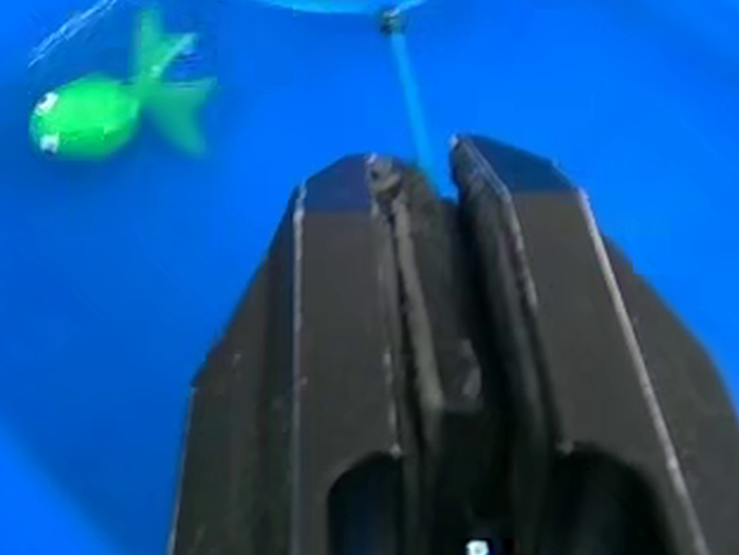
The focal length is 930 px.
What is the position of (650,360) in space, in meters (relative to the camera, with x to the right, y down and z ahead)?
(0.019, 0.006, 0.064)

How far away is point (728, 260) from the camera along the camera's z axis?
179mm

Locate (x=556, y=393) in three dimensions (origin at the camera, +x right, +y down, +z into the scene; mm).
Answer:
(12, 7, 60)

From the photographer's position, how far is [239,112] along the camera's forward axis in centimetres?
19.4

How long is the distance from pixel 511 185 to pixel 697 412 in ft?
0.077

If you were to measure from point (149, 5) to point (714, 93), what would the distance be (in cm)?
12.5

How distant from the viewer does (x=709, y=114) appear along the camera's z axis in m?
0.190

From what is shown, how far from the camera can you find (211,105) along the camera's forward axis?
195 millimetres

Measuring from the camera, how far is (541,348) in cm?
6.2

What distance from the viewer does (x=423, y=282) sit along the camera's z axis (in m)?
0.071

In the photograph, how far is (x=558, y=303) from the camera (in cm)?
6.5

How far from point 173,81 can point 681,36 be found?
0.111m

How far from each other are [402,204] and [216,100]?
0.126 meters

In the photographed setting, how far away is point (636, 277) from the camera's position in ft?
0.225

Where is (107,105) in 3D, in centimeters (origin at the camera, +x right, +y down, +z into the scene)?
(-5.5, -3.6, 19.1)

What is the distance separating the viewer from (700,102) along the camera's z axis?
19.1 cm
